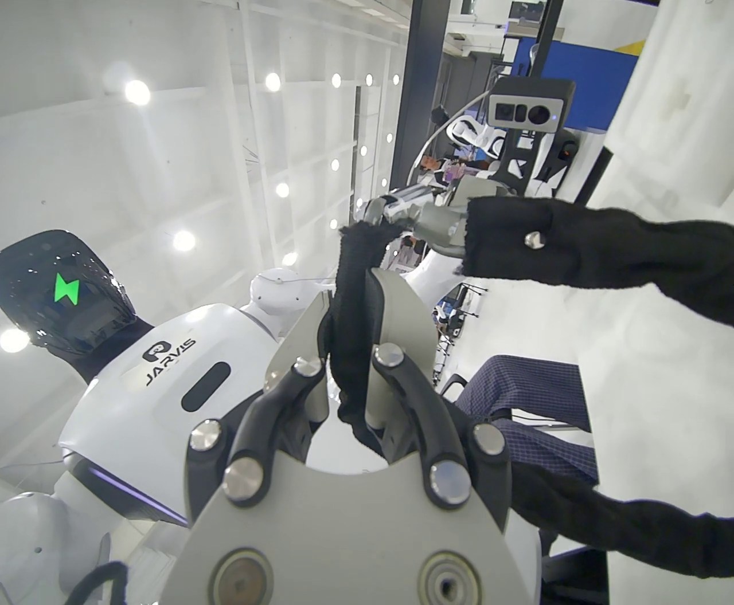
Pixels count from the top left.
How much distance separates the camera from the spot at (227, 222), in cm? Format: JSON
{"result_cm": 426.8}
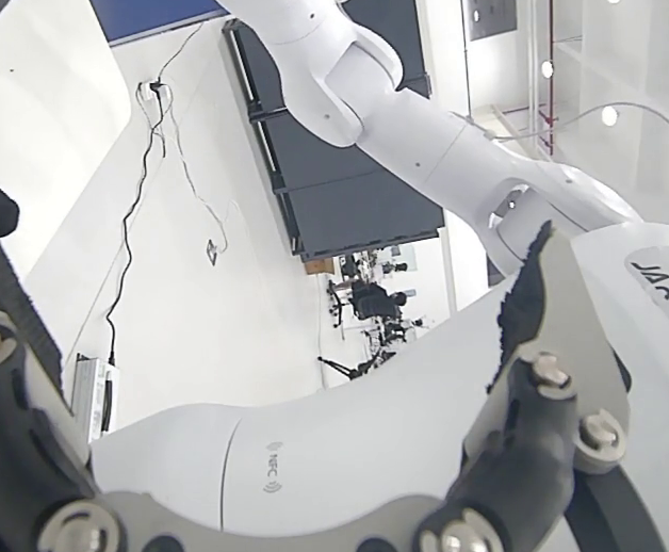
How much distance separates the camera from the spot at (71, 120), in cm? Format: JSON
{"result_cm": 52.8}
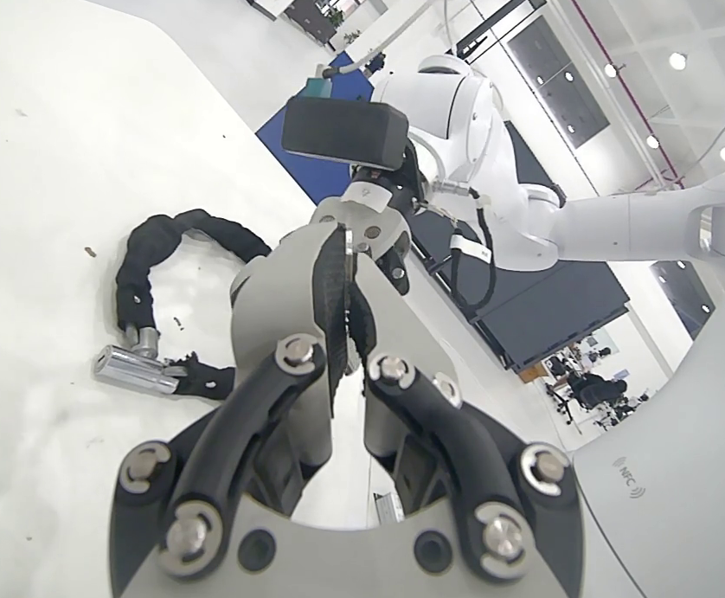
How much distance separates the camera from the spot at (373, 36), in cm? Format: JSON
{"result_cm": 565.9}
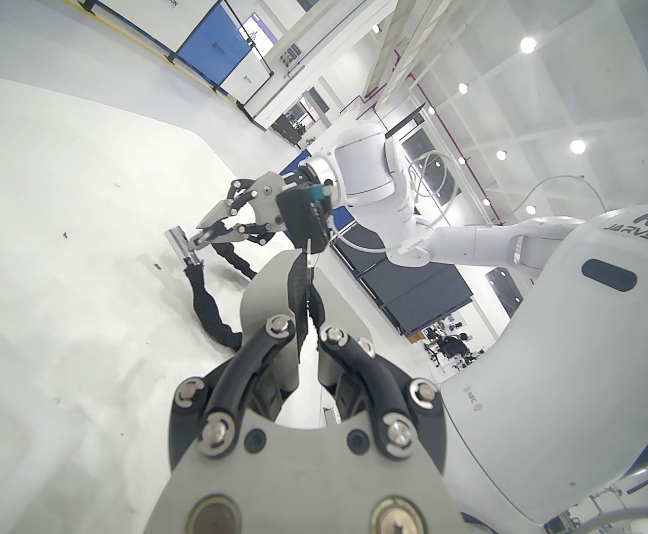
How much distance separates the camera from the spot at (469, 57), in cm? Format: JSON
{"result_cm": 384.7}
